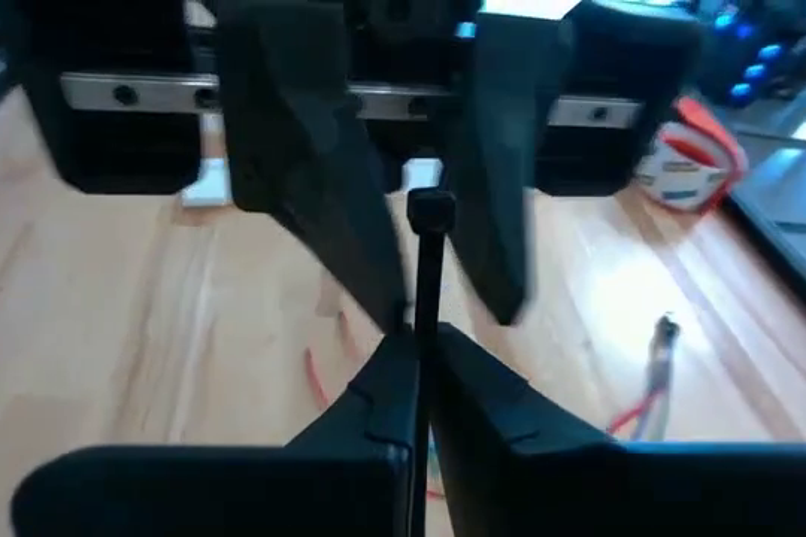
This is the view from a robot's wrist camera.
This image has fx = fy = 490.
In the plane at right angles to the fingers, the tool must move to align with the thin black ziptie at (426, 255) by 0.3cm to the left and 2.3cm up.
